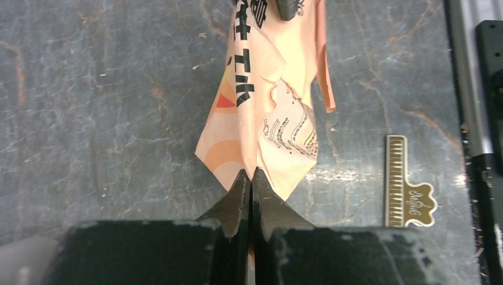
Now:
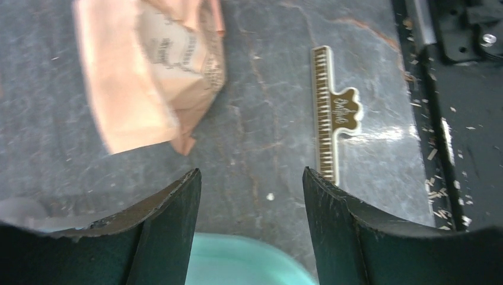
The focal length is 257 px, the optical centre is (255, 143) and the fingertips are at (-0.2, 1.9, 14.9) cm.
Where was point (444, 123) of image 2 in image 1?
[497, 229]
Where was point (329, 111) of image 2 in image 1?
[402, 200]
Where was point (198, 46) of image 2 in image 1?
[307, 121]
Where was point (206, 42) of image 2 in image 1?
[314, 117]
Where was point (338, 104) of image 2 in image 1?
[412, 196]
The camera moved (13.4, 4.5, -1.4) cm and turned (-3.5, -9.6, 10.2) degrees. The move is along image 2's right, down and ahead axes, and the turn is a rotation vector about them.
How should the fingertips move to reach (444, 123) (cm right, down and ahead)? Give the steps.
Match in image 1: (497, 229)
Lens distortion: small
Without the rotation = (497, 229) rotated by (3.5, 9.6, -10.2) degrees = (603, 171)
Shift in x = 603 − 444 = 159 px
Pixels from centre = 603 − 255 = 348 px
Depth = (focal length × move right − pixels from centre × move ahead) / shift = (257 × 13.4 − 348 × (-1.4)) / 159 = (3443.8 − (-487.2)) / 159 = 3931 / 159 = 24.7 cm
Right of the camera ≈ 18.4 cm
Down from the camera ≈ -1.9 cm
Offset = (right, down, depth) − fingertips = (18.4, -1.9, 24.7) − (-0.2, 1.9, 14.9) = (18.6, -3.8, 9.8) cm
Between the fingers? no
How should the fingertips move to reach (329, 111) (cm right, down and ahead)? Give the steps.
Match in image 1: (402, 200)
Lens distortion: small
Without the rotation = (402, 200) rotated by (3.5, 9.6, -10.2) degrees = (472, 156)
Shift in x = 472 − 329 = 143 px
Pixels from centre = 472 − 255 = 217 px
Depth = (focal length × move right − pixels from centre × move ahead) / shift = (257 × 13.4 − 217 × (-1.4)) / 143 = (3443.8 − (-303.8)) / 143 = 3747.6 / 143 = 26.2 cm
Right of the camera = (x − centre x) × depth / focal length = (329 − 255) × 26.2 / 257 = 7.5 cm
Down from the camera = (y − centre y) × depth / focal length = (111 − 143) × 26.2 / 257 = -3.3 cm
Offset = (right, down, depth) − fingertips = (7.5, -3.3, 26.2) − (-0.2, 1.9, 14.9) = (7.7, -5.2, 11.3) cm
Between the fingers? no
